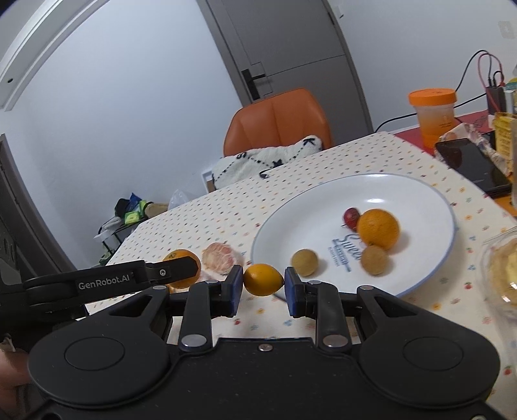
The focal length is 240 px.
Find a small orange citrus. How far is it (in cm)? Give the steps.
Pixel: (262, 279)
Endpoints: (263, 264), (263, 296)
Apparent size = 296 - 264 = 32 px
Real size ≈ 1.8 cm
Distance = focal length · real size / apparent size = 240 · 1.8 / 32 = 13.5 cm
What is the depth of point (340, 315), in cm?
7.0
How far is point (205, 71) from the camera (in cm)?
148.7
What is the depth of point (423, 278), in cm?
13.5
